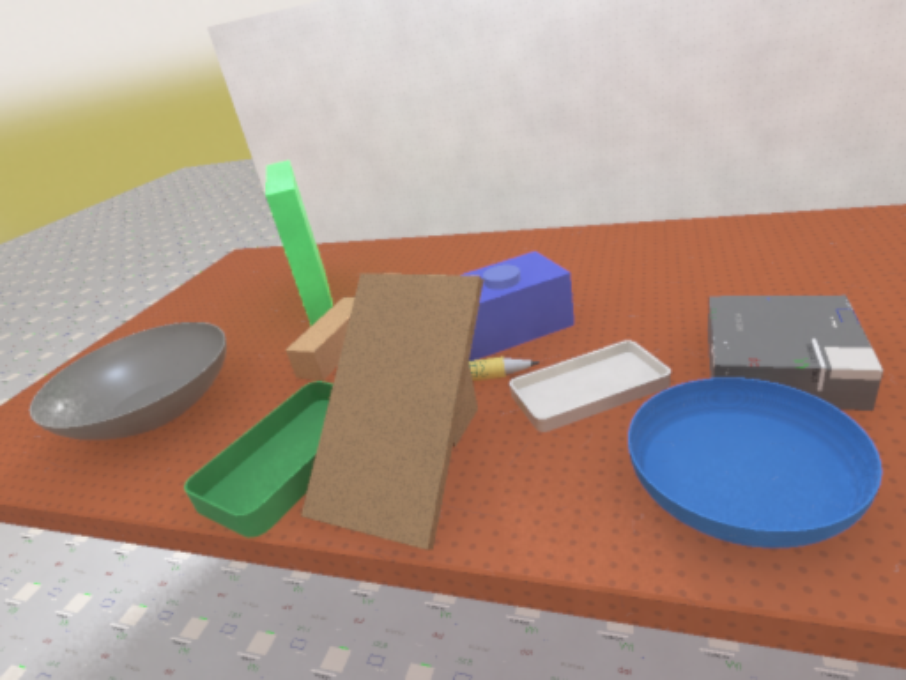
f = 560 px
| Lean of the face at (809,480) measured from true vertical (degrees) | 90 |
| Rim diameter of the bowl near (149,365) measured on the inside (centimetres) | 17 |
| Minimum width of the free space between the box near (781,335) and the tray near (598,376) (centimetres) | 3 |
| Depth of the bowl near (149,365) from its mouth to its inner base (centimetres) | 4 |
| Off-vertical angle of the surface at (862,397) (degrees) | 0 |
